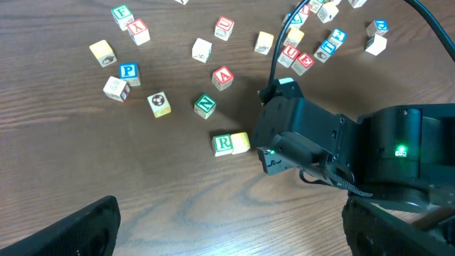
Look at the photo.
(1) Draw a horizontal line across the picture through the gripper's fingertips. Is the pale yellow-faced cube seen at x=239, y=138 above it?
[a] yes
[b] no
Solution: a
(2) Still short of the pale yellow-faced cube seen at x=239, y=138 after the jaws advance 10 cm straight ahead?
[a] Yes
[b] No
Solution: a
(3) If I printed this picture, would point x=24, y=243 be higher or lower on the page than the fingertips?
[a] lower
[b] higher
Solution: a
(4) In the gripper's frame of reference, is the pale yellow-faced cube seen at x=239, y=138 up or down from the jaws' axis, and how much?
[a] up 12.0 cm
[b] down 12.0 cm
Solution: b
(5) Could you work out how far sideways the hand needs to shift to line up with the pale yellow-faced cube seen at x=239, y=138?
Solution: Right 1.8 cm
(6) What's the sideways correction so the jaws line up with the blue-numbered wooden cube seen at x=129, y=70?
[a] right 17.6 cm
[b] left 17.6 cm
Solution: b
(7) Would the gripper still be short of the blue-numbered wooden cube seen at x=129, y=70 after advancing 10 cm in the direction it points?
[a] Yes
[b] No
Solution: a
